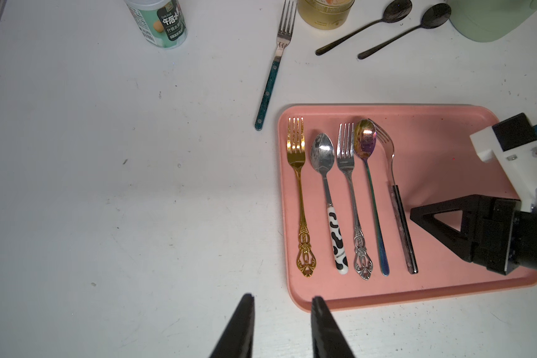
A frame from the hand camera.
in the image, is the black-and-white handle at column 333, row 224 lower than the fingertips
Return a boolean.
false

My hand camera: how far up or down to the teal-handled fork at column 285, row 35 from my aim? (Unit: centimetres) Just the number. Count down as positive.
-13.7

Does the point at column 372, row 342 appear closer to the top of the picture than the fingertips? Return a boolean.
false

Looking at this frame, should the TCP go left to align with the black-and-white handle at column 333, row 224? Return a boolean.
false

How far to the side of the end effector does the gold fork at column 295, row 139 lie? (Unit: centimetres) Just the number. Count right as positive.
1.6

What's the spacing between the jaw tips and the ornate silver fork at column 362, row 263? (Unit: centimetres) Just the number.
22.6

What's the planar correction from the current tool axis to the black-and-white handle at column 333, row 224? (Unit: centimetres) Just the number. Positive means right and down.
6.6, 8.7

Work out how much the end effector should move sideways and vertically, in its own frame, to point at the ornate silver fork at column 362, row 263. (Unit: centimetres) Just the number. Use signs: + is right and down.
10.6, 13.3

